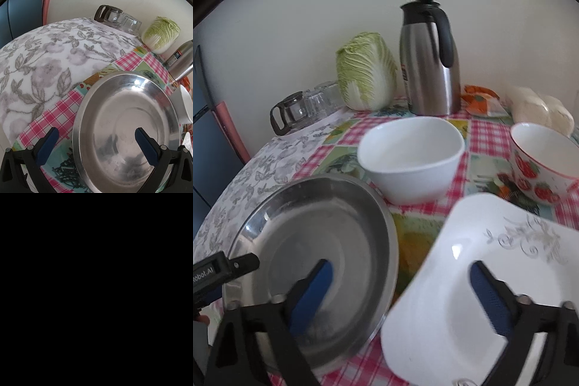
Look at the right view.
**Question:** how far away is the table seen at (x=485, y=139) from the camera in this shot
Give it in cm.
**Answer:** 25.9

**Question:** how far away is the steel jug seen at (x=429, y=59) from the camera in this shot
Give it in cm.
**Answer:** 27.6

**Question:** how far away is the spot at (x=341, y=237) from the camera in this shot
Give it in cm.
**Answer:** 19.1

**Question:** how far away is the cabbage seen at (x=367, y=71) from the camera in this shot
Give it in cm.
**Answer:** 34.1

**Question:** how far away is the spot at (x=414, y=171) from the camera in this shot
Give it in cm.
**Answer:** 14.9

